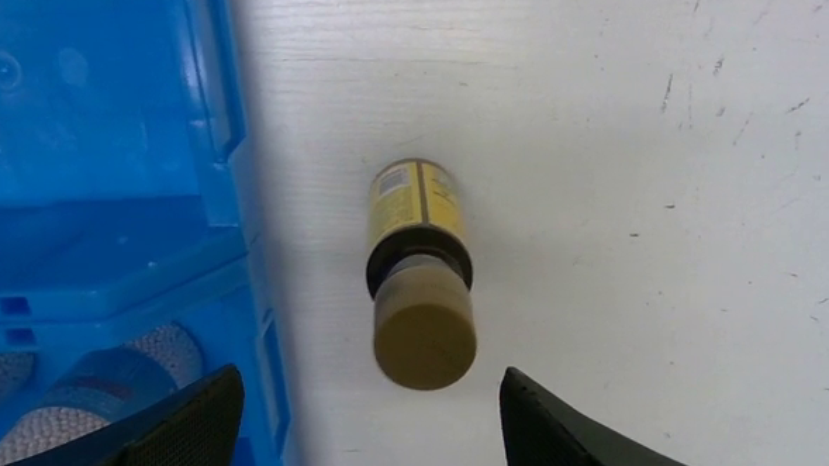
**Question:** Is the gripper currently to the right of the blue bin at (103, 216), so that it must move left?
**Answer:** Yes.

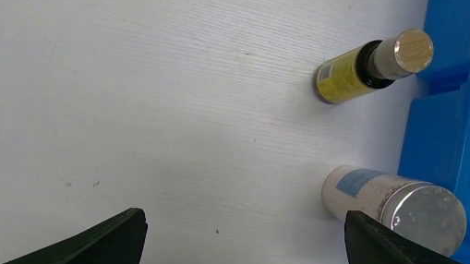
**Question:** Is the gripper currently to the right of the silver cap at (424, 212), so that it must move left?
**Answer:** No.

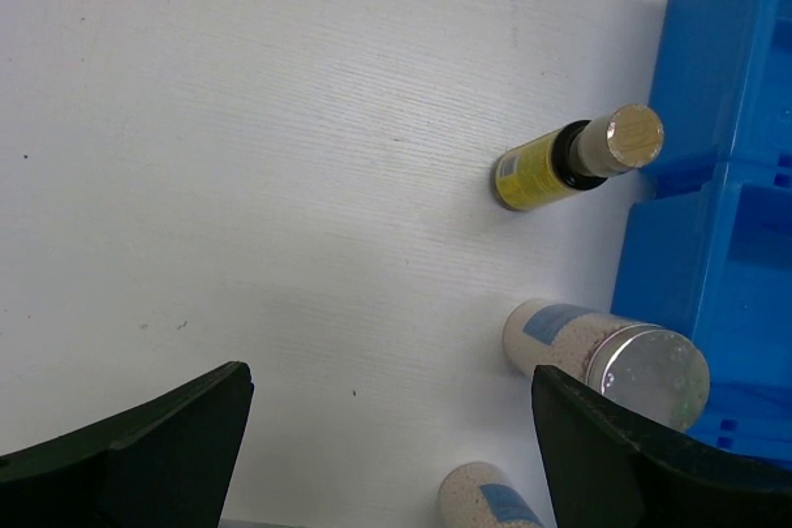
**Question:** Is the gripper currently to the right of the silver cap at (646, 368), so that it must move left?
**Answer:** No.

